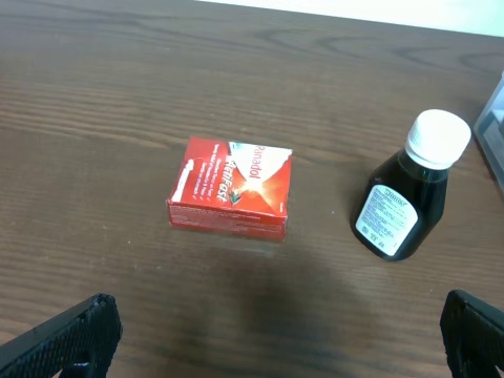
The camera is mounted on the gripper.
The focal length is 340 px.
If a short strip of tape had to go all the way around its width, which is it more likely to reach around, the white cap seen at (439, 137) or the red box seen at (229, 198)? the white cap
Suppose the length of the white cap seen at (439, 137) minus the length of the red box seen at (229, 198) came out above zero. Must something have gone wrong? yes
